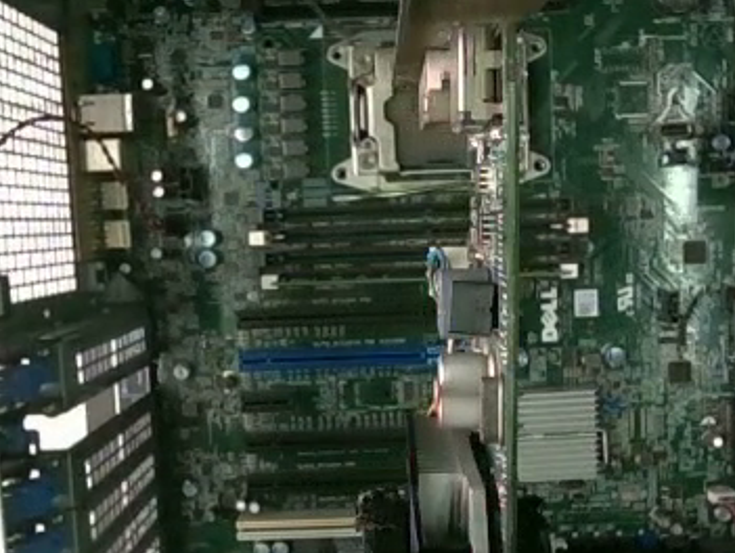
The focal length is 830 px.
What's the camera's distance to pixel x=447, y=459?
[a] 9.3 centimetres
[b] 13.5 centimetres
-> [b]
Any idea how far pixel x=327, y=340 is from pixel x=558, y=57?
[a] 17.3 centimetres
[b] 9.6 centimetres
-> [a]
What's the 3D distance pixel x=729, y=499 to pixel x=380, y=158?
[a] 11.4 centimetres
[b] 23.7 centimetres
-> [b]
